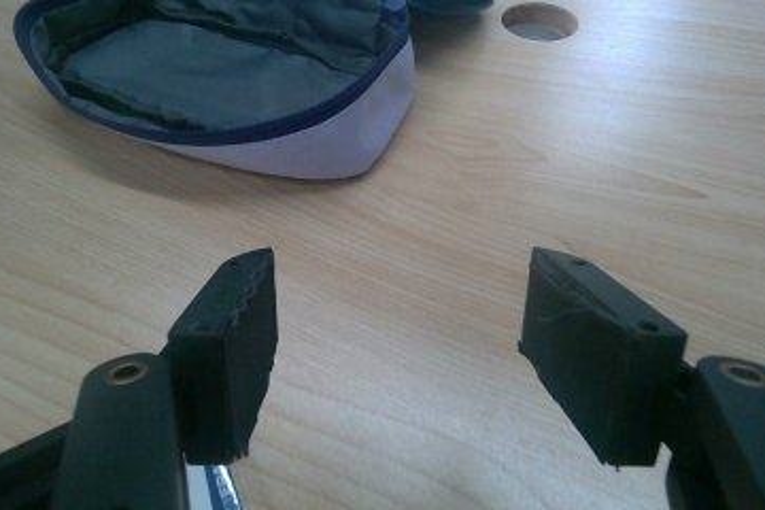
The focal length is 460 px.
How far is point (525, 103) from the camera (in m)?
0.257
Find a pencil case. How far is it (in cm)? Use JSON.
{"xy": [262, 86], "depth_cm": 26.7}
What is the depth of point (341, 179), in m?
0.229
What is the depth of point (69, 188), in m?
0.234
